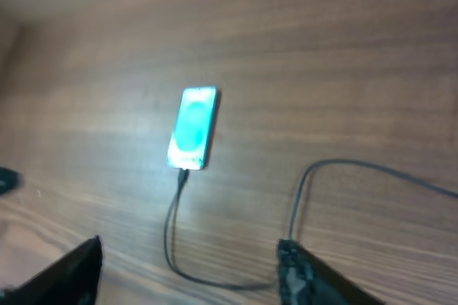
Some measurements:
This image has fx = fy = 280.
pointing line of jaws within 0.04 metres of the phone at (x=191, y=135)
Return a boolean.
false
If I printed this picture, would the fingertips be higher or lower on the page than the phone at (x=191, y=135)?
The fingertips are lower in the picture.
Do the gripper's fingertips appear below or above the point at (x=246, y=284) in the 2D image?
In the 2D image, the gripper's fingertips are above the point at (x=246, y=284).
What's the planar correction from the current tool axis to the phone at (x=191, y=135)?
The gripper should go 0.003 metres left and 0.099 metres down.
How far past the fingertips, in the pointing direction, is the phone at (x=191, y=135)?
0.367 metres along the approach axis.
